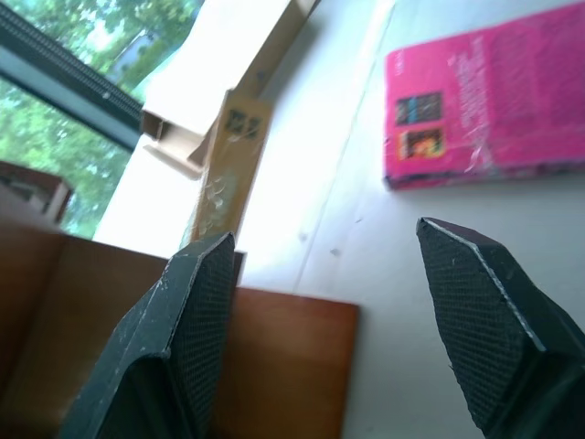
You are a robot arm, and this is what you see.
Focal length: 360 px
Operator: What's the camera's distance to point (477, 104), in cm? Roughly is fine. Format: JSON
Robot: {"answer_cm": 32}
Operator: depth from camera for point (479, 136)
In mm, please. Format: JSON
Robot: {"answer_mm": 314}
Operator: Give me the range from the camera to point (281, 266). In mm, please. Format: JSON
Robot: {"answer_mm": 382}
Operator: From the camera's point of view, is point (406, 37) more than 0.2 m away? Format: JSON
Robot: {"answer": true}
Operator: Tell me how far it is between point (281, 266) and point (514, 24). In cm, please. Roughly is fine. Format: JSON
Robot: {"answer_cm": 32}
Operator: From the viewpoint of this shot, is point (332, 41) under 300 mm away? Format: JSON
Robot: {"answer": false}
